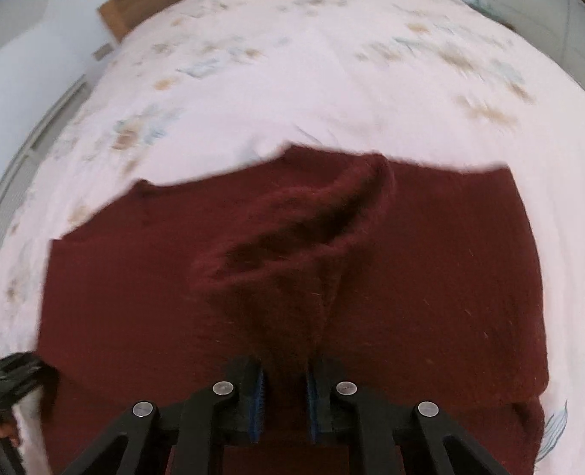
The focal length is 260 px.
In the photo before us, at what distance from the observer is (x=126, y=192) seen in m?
0.251

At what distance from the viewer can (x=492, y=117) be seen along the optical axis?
0.210 m

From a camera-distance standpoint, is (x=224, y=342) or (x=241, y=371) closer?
(x=241, y=371)

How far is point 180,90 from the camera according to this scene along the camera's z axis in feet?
1.341

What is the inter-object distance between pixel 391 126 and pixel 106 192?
36.3 cm

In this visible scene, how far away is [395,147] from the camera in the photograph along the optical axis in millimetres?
214

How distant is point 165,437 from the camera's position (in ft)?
0.174

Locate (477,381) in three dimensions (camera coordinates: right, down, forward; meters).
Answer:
(0.103, 0.075, 0.103)

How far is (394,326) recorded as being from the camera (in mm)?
126

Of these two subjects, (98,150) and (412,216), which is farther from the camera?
(98,150)

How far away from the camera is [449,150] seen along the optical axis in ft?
0.654

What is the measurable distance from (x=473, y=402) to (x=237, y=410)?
12.8 centimetres

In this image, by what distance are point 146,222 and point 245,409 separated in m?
0.220

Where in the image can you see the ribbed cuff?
(306, 240)

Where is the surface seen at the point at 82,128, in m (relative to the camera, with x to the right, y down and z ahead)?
(-0.623, -0.354, 0.557)

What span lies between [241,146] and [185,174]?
67 mm

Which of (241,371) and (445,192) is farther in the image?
(445,192)

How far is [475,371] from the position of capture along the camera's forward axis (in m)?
0.106
